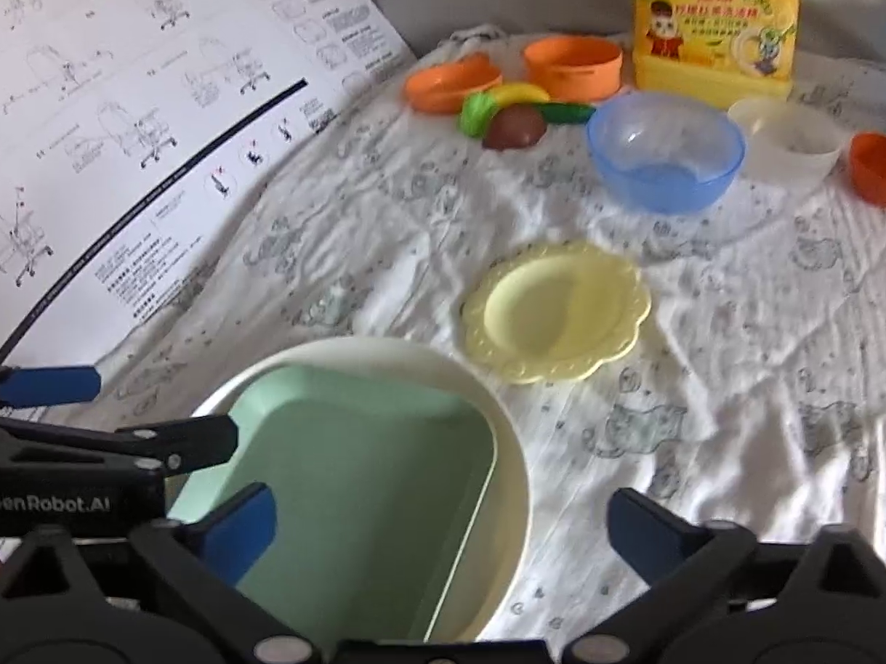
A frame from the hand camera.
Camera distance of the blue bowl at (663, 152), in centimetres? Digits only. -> 35
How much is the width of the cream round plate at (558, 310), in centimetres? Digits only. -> 10
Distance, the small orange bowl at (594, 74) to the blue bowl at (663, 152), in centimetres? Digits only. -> 11
